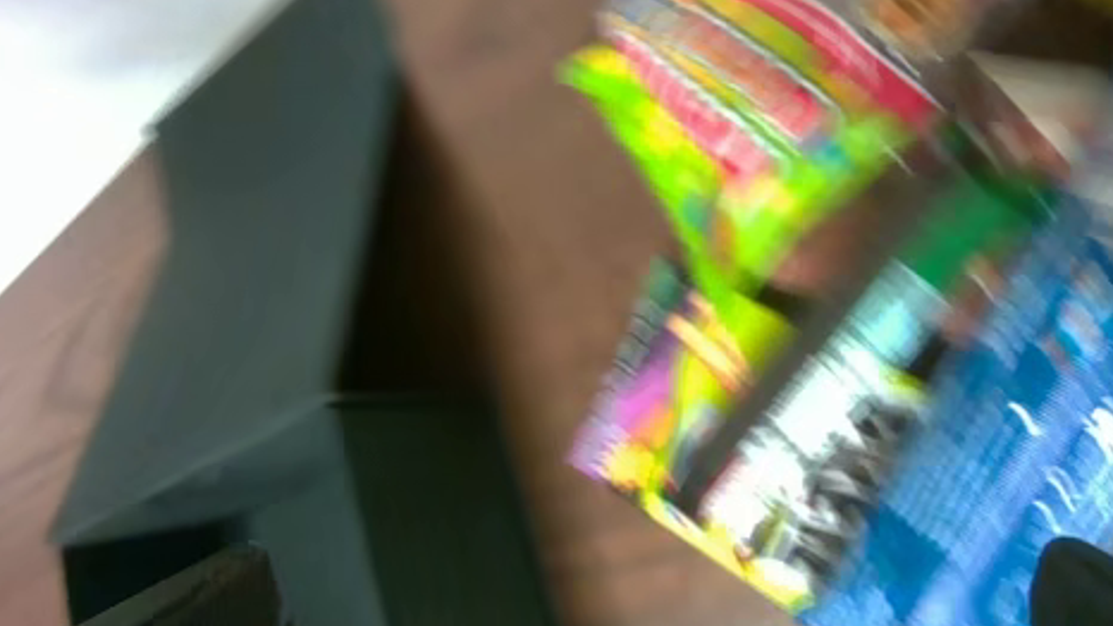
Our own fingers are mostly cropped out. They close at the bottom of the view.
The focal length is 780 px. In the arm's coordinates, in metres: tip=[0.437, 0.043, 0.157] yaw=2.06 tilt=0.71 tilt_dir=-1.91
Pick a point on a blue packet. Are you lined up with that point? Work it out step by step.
Blue packet: at (1061, 397)
Going straight down, the gripper lands at: (872, 491)
Error right in the image ≈ 0.042 m
Error up in the image ≈ 0.024 m
Image right, in the arm's axes = (cos(yaw), sin(yaw)) = (cos(2.06), sin(2.06)) = (-0.470, 0.883)
Image up, in the arm's axes = (-sin(yaw), cos(yaw)) = (-0.883, -0.470)
Move = error right × image right + error up × image up = 0.042 × (-0.470, 0.883) + 0.024 × (-0.883, -0.470) = (-0.041, 0.026) m
Target = tip + move = (0.437, 0.043) + (-0.041, 0.026) = (0.396, 0.069) m
Distance to move = √((-0.041)² + 0.026²) = 0.049 m
Lined up (within 0.02 m)? 0.049 ≥ 0.02, so no
